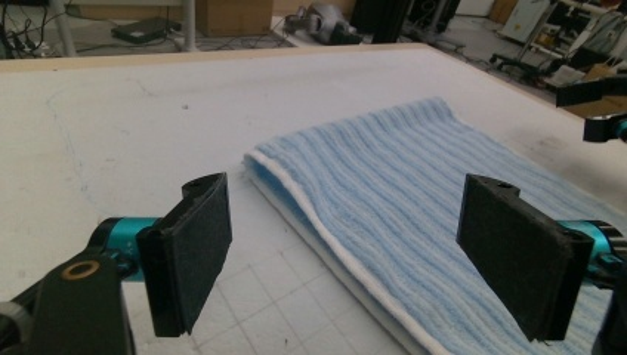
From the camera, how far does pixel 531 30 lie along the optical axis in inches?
142.78

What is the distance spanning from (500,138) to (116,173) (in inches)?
15.32

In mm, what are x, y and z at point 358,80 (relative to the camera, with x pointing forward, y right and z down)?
(421, 59, -127)

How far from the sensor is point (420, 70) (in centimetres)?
51.1

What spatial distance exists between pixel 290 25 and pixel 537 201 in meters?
2.56

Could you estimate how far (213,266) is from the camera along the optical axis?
0.285 feet

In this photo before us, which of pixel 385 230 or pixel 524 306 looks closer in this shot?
pixel 524 306

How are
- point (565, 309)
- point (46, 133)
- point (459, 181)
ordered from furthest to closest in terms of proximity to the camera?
point (459, 181) > point (46, 133) > point (565, 309)

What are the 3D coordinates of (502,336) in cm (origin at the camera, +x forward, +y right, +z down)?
(17.4, 10.3, 8.7)

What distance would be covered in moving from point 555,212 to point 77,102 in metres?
0.41

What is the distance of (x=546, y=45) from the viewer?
3403 millimetres

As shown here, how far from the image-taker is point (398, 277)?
18.9 cm

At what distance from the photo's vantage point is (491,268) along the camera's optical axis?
85mm

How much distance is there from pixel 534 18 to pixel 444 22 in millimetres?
1102

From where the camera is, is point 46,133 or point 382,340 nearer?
point 382,340

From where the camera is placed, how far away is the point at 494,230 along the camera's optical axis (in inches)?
3.32

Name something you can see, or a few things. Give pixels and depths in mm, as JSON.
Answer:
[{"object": "towel", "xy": [414, 193], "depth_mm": 258}]

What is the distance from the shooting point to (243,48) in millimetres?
2142
